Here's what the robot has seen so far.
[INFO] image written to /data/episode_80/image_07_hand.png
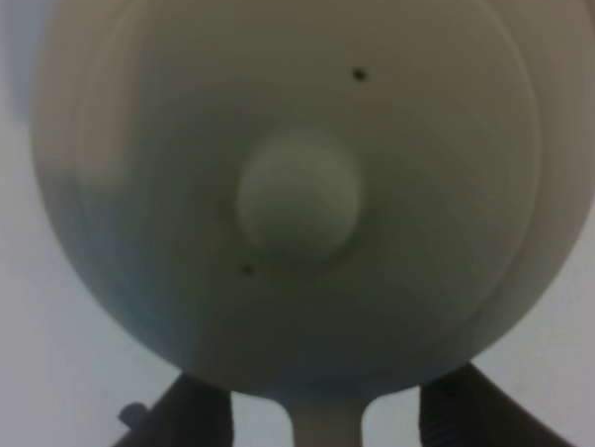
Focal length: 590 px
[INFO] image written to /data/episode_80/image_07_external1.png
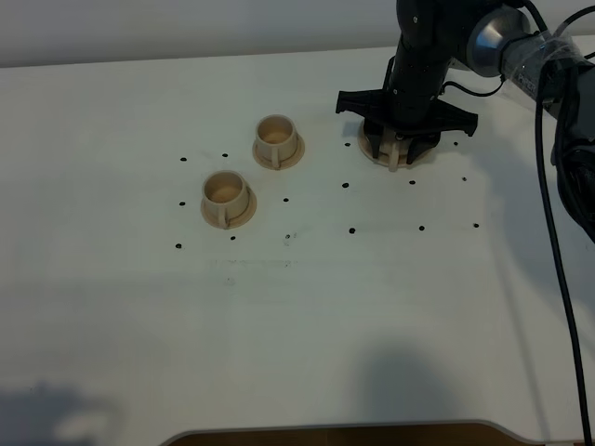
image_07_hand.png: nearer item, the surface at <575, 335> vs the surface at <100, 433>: The surface at <575, 335>.
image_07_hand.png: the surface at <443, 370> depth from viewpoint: 3.8 inches.
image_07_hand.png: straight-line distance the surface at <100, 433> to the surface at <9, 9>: 4.6 inches.
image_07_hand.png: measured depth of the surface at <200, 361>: 3.7 inches.
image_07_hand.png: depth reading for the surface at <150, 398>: 6.6 inches.
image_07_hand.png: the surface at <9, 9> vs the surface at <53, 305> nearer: The surface at <9, 9>.
